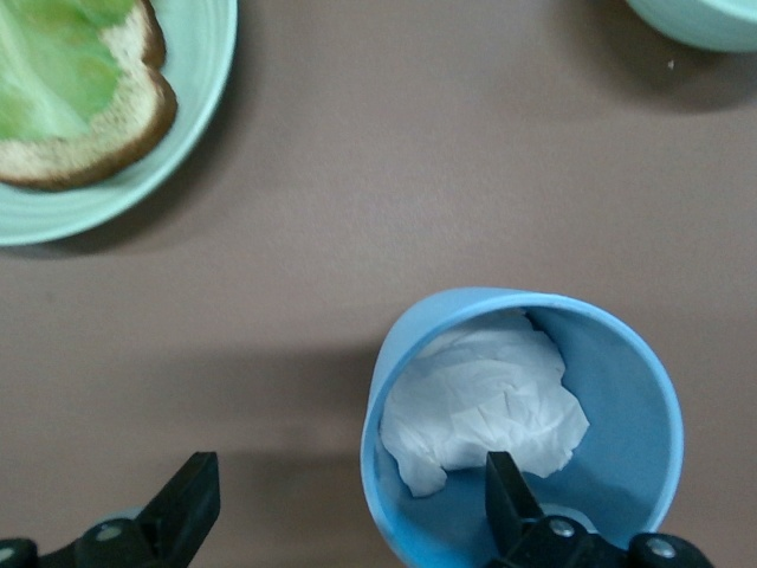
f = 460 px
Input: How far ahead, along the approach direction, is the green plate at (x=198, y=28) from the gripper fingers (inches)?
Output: approximately 2.4 inches
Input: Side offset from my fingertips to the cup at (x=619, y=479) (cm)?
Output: 8.8 centimetres to the right
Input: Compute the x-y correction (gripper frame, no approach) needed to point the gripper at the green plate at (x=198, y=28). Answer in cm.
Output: 7.5 centimetres to the left / 17.7 centimetres up
